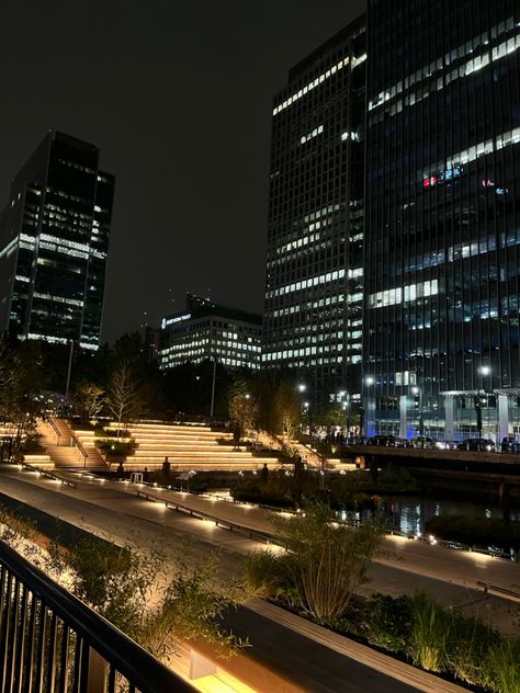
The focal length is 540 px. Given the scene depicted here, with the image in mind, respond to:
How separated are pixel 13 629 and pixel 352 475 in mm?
44328

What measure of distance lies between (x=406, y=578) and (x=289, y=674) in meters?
6.22

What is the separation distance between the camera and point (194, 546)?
12891mm

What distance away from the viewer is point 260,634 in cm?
721

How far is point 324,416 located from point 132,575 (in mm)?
74256

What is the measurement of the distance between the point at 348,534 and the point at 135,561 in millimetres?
3938

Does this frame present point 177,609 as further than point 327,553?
No

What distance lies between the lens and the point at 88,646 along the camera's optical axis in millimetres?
2238

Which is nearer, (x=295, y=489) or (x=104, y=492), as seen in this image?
(x=104, y=492)

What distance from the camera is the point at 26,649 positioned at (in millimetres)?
3066

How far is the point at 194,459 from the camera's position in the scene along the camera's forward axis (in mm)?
42344

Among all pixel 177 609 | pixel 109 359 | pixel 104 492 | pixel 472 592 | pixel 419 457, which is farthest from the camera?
pixel 109 359

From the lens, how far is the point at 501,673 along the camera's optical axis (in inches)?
218

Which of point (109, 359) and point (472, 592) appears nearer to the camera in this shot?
point (472, 592)

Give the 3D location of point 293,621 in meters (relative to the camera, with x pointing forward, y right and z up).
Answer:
(7.80, 0.48, -3.94)

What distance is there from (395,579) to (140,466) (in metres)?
29.6

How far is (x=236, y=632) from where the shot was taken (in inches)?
285

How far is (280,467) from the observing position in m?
46.2

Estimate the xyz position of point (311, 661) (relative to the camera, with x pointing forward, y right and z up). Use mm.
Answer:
(6375, 598, -3700)

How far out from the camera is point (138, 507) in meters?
19.5

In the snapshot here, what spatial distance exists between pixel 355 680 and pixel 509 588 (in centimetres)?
701

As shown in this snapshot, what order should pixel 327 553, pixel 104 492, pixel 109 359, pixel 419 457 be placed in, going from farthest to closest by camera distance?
1. pixel 109 359
2. pixel 419 457
3. pixel 104 492
4. pixel 327 553

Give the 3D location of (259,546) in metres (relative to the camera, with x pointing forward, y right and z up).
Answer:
(13.55, -0.01, -4.99)
